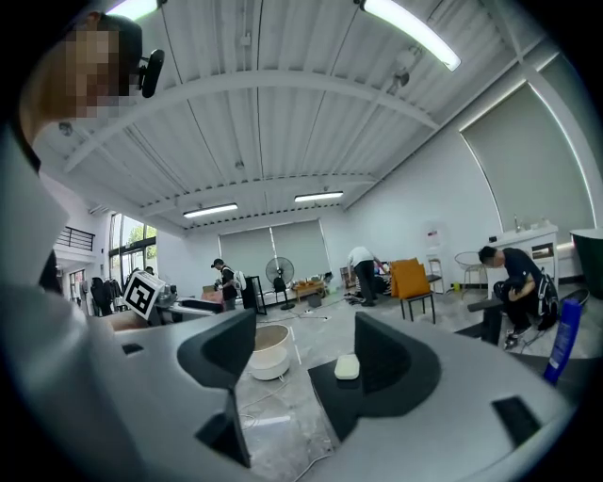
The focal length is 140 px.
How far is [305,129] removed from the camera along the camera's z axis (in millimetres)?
1688

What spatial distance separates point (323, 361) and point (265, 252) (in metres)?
3.61

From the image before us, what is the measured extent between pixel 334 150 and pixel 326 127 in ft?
1.83

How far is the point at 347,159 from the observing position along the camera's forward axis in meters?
2.55

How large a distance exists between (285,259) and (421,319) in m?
3.42

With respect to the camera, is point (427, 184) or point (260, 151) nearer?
point (260, 151)

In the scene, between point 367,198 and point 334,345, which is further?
point 367,198

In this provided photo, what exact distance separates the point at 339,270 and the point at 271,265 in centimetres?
227.4

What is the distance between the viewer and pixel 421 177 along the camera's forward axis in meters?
2.20

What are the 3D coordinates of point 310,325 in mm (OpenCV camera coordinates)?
(91, 1539, 2325)

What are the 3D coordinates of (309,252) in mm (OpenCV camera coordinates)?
(141, 431, 4762)

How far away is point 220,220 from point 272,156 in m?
2.99

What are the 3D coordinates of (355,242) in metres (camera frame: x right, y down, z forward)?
(1.761, 0.081, 4.791)

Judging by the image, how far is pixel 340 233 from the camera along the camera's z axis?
16.312ft

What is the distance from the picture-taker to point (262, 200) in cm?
350.8

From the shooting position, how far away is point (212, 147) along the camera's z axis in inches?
60.80

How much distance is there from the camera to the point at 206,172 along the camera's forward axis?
1979mm

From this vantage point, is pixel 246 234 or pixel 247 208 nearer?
pixel 247 208

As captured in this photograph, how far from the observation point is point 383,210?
336.0 cm

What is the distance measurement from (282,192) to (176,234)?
11.484ft

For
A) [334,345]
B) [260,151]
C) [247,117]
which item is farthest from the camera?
[260,151]

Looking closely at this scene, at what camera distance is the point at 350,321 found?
6.943 ft

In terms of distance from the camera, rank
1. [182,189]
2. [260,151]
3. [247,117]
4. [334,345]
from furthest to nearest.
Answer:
[182,189] → [260,151] → [334,345] → [247,117]
